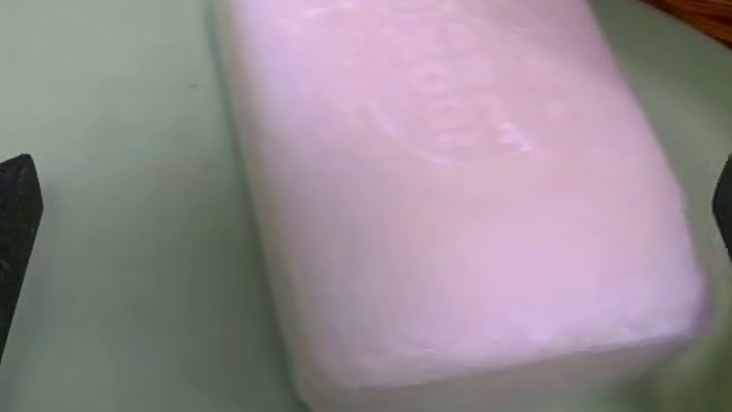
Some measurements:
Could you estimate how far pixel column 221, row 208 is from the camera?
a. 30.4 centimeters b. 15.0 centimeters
b
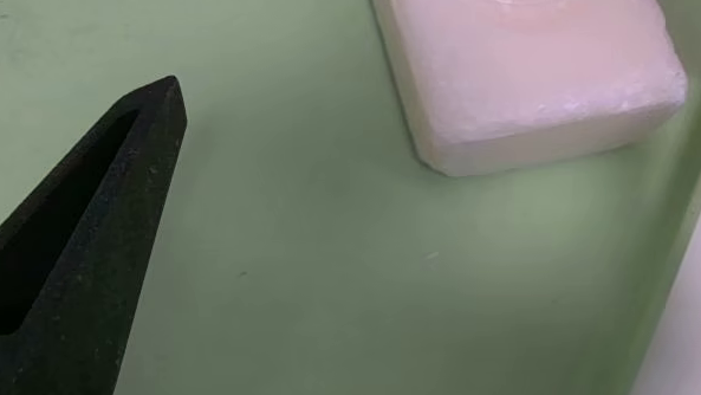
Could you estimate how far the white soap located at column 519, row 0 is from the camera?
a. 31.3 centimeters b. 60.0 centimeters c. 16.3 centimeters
c
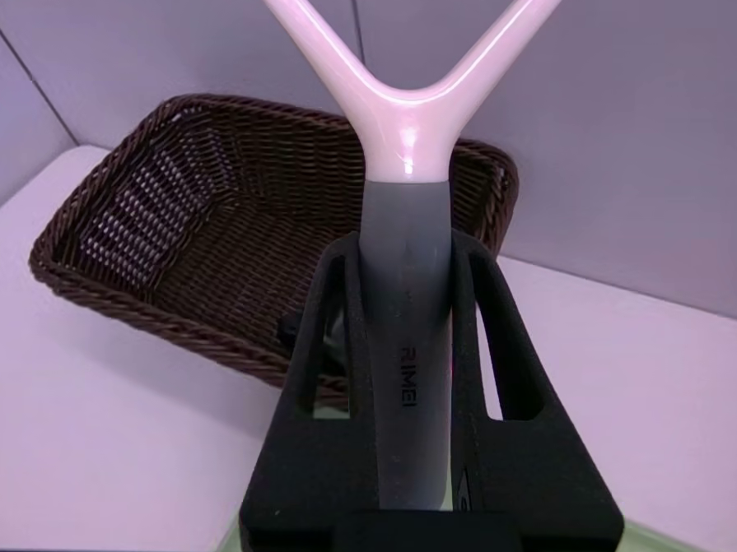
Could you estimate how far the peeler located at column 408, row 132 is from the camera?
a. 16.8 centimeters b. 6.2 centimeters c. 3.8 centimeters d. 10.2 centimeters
d
